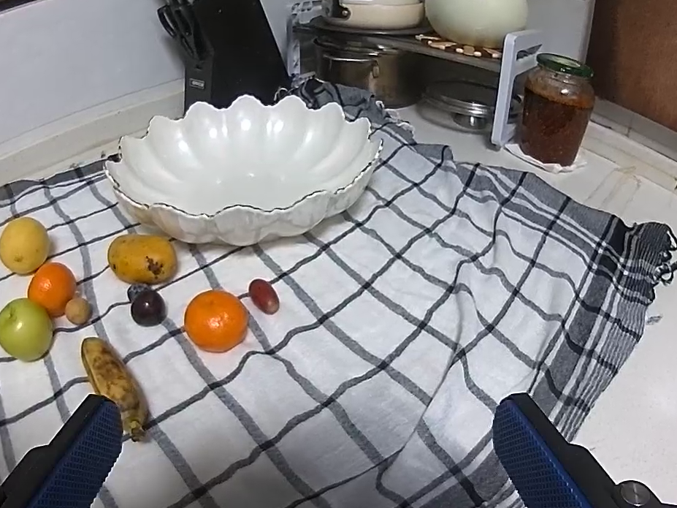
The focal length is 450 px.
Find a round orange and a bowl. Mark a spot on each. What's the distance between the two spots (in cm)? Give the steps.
Round orange: pixel (217, 318), depth: about 30.8 cm
Bowl: pixel (245, 172), depth: about 53.0 cm
Difference in the image plane: about 14.8 cm
Depth difference = 53.0 - 30.8 = 22.2 cm
Total distance = sqrt(difference in the image plane^2 + depth difference^2) = sqrt(14.8^2 + 22.2^2) = 26.7 cm
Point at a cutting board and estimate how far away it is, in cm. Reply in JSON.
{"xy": [647, 31], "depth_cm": 43.0}
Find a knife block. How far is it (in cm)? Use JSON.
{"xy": [241, 61], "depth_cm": 62.0}
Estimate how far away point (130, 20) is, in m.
0.58
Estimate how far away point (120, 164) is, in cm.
44.2
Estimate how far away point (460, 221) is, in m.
0.45
